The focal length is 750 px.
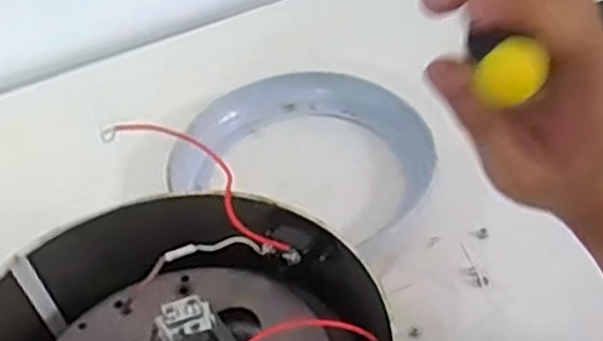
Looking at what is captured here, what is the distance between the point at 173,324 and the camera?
1.116ft

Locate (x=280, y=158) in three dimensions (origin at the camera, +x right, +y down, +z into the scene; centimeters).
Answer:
(-1.7, -1.1, 68.8)

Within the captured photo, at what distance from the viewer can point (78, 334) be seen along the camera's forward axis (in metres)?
0.409

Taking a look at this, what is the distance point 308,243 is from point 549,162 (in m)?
0.153

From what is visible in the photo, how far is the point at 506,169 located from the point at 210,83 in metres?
0.462

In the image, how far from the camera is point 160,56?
751 mm

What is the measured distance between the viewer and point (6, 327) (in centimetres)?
43.9

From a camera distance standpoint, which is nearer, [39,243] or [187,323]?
[187,323]

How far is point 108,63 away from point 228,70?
11.6cm

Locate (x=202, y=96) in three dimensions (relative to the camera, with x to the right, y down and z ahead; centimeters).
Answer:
(-8.9, -6.8, 73.0)

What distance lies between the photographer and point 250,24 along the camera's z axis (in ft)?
2.419

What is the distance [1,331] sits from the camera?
1.431 ft

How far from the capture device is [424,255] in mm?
536

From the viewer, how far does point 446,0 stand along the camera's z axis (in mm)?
285

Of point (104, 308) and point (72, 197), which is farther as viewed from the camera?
point (72, 197)

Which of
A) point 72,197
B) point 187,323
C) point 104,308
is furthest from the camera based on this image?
point 72,197

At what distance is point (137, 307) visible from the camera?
41.3 centimetres

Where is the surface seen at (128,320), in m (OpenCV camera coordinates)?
(-0.088, 0.079, 0.407)

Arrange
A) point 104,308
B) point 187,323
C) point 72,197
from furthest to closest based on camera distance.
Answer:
1. point 72,197
2. point 104,308
3. point 187,323

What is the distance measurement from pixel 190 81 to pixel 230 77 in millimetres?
38

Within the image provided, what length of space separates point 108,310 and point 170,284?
33 millimetres
